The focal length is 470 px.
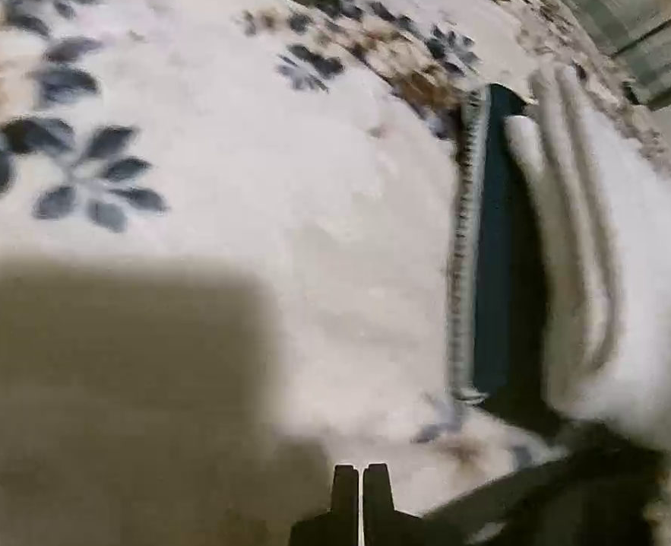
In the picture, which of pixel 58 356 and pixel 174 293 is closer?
pixel 58 356

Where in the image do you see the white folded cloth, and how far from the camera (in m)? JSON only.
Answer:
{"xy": [632, 294], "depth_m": 0.187}

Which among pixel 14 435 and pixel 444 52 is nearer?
pixel 14 435

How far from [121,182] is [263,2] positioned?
0.17 meters

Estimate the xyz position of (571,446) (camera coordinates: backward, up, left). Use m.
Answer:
(-0.246, -0.104, -0.148)

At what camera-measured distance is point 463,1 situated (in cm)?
45.6

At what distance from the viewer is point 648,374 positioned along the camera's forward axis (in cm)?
19.1

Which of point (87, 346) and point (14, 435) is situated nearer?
point (14, 435)

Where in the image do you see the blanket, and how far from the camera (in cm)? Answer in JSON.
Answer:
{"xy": [198, 181], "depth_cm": 17.9}

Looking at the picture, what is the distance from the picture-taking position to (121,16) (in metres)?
0.19

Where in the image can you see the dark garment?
(548, 523)

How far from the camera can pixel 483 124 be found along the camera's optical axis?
288 millimetres

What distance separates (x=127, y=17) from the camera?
7.66 inches

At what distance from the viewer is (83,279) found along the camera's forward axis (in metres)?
0.14

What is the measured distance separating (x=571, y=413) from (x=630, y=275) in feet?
0.24

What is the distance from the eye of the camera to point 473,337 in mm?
217

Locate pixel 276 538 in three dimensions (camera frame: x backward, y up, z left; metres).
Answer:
(-0.135, -0.088, 0.021)

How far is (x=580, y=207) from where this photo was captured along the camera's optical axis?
0.21 m

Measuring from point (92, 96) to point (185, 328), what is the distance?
11.0 centimetres

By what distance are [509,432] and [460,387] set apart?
0.147ft
